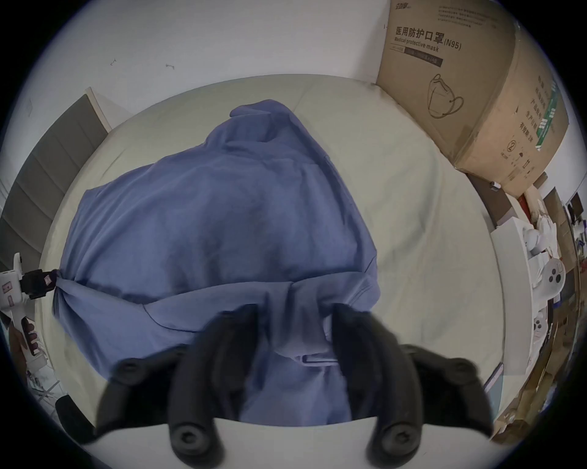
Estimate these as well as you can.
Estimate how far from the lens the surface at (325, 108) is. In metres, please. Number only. 0.321
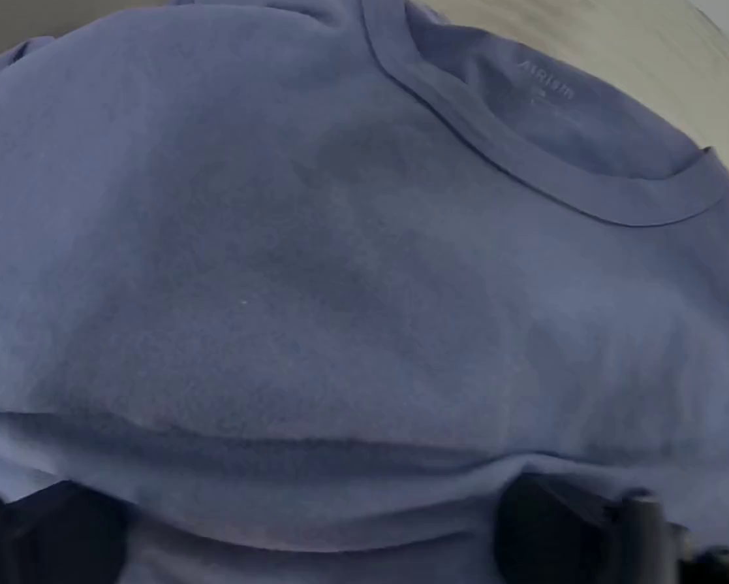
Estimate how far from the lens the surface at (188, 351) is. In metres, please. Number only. 0.071
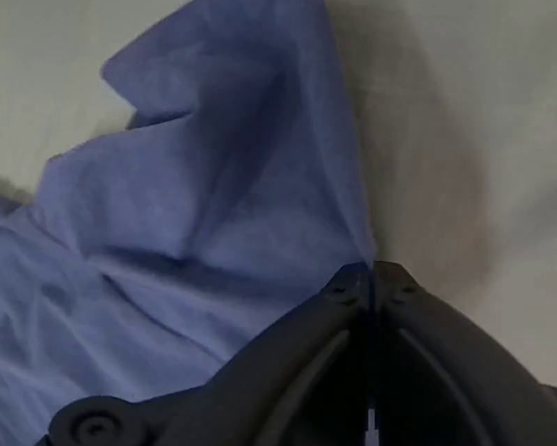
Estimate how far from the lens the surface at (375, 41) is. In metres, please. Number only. 0.150
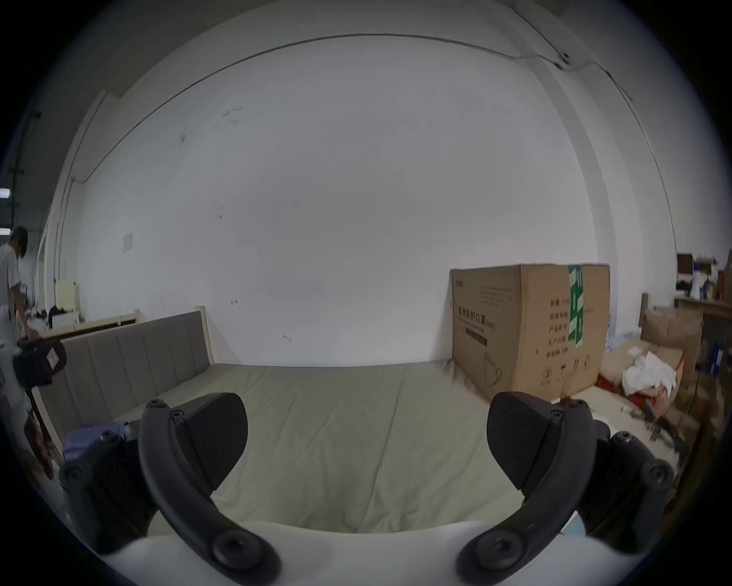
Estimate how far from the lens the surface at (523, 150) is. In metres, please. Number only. 1.018
